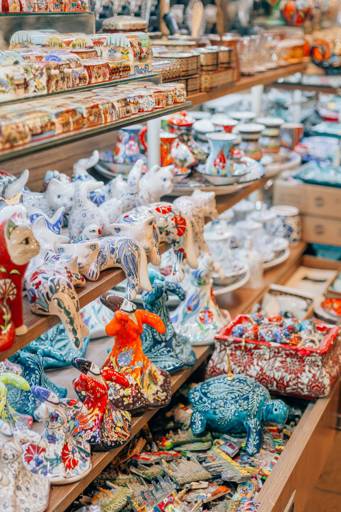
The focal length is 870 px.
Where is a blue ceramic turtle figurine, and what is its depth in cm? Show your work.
Pixel: (235, 408)
Edges: (189, 399), (286, 417)
Apparent size = √((286 − 189)² + (417 − 399)²) = 99 px
Physical size ≈ 13.7 cm
Distance = focal length × physical size ÷ apparent size = 870 × 13.7 ÷ 99 = 120.4 cm
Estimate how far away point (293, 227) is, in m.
1.859
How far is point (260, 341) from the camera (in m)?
1.259
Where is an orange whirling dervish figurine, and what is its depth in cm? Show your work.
Pixel: (134, 357)
Edges: (118, 296), (147, 408)
Apparent size = √((147 − 118)² + (408 − 296)²) = 116 px
Physical size ≈ 15.3 cm
Distance = focal length × physical size ÷ apparent size = 870 × 15.3 ÷ 116 = 114.8 cm
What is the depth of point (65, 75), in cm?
97.7
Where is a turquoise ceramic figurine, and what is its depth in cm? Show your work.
Pixel: (167, 341)
Edges: (152, 269), (172, 371)
Apparent size = √((172 − 152)² + (371 − 269)²) = 104 px
Physical size ≈ 15.0 cm
Distance = focal length × physical size ÷ apparent size = 870 × 15.0 ÷ 104 = 125.5 cm
